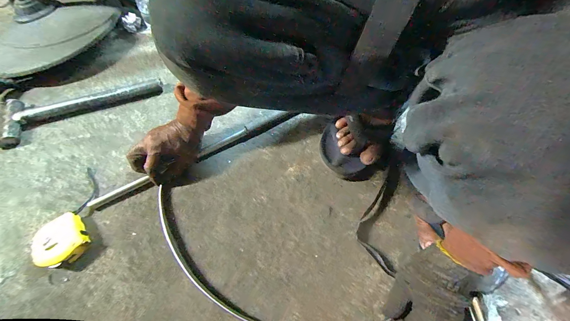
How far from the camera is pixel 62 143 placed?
50.6cm

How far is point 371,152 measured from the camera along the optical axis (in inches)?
18.24

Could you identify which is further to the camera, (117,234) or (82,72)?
(82,72)

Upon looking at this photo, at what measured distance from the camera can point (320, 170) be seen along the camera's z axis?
19.00 inches

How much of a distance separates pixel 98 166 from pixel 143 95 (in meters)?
0.176

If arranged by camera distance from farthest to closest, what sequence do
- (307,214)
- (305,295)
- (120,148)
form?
(120,148)
(307,214)
(305,295)

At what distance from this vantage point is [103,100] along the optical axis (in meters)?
0.540

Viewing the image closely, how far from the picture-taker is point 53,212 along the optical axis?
0.438 metres

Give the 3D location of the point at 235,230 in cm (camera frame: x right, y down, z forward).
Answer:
(-8.4, 11.7, 43.1)

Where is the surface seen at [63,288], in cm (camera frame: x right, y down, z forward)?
(-33.5, 19.3, 38.7)

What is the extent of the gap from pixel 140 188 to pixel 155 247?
0.113m

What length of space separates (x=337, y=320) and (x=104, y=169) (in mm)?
481

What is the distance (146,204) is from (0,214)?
236 millimetres

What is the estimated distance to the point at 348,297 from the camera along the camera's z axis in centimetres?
38.9

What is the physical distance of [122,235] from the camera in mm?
422

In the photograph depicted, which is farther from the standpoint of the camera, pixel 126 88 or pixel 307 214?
pixel 126 88

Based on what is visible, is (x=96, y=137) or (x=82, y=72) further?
(x=82, y=72)

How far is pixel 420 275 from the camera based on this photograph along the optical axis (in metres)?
0.328

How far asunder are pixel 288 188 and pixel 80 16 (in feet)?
2.032

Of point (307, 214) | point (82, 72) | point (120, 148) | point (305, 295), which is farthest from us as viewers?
point (82, 72)

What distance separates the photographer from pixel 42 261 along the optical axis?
0.374 meters

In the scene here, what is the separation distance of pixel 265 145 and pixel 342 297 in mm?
294

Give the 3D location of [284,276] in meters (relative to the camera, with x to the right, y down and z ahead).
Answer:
(-0.001, 0.180, 0.399)
